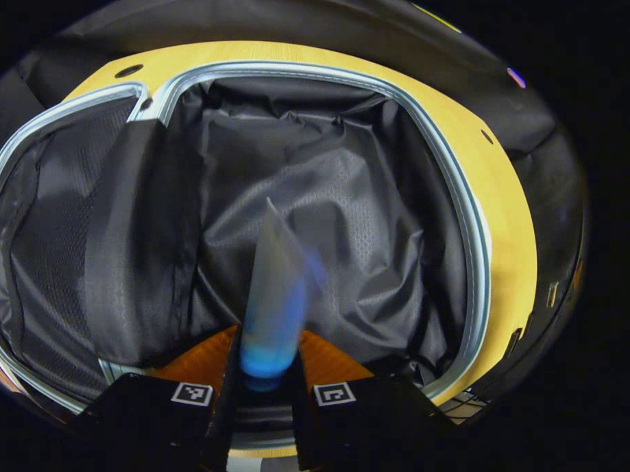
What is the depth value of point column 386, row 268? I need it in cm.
18.3 centimeters.
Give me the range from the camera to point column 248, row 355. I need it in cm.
9.8 centimeters.
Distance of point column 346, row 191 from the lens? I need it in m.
0.186 meters.
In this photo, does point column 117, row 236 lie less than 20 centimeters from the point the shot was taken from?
Yep.
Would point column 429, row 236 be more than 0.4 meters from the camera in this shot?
Nope.
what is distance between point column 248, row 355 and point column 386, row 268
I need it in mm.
135 millimeters.
